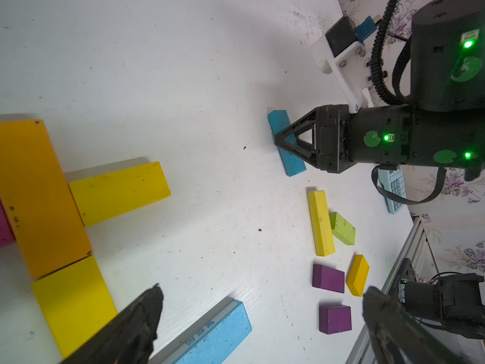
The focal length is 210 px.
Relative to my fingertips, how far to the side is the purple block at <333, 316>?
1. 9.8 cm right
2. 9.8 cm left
1
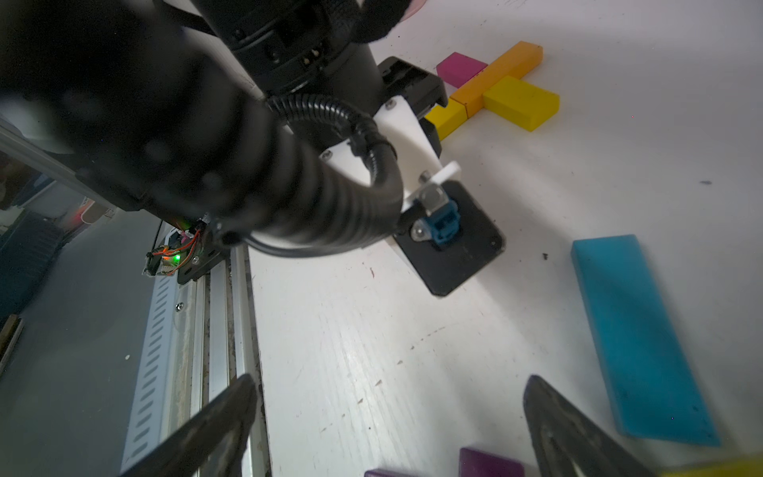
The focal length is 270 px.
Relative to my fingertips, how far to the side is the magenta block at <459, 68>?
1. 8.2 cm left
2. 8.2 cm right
2
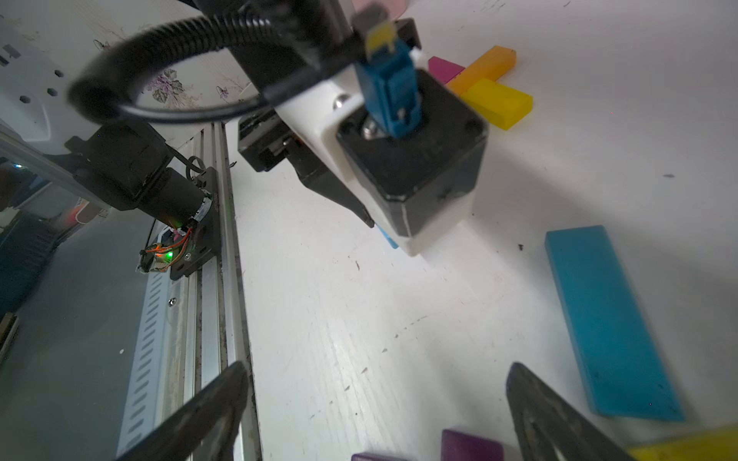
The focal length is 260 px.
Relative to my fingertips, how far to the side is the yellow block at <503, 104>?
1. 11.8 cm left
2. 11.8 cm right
2
